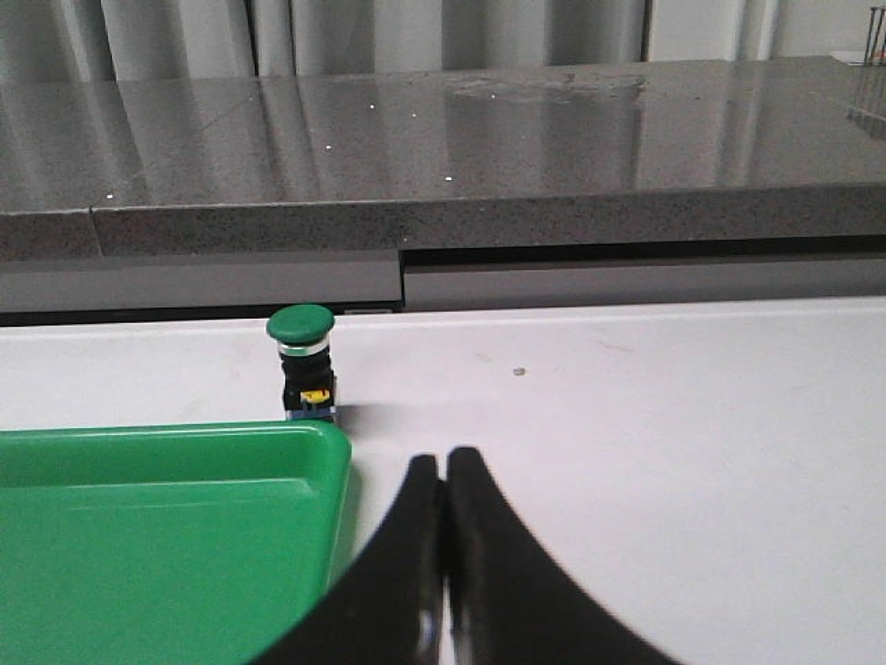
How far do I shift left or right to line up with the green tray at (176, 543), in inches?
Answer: left: 5.4
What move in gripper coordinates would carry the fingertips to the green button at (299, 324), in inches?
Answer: left: 3.3, then down: 2.7, then forward: 10.4
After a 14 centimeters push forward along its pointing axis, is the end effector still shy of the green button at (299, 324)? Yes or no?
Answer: Yes.
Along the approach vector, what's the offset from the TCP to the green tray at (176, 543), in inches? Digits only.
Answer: 7.4
